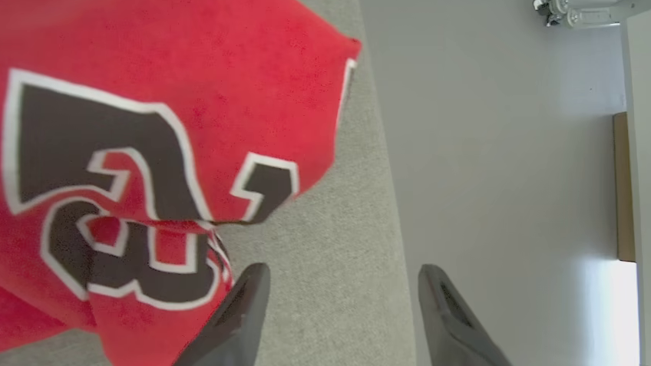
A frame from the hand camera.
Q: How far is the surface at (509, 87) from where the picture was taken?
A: 0.701 m
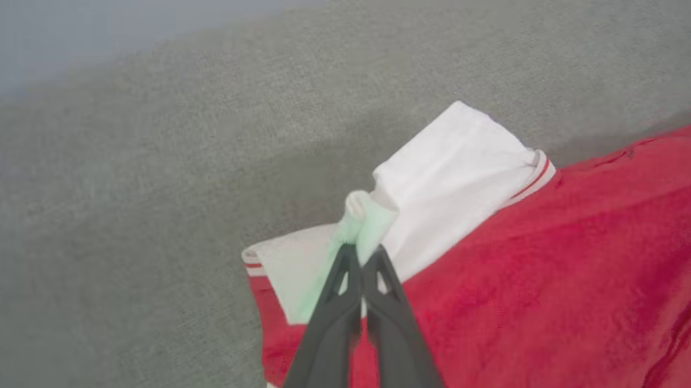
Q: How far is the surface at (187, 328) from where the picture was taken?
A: 0.194 m
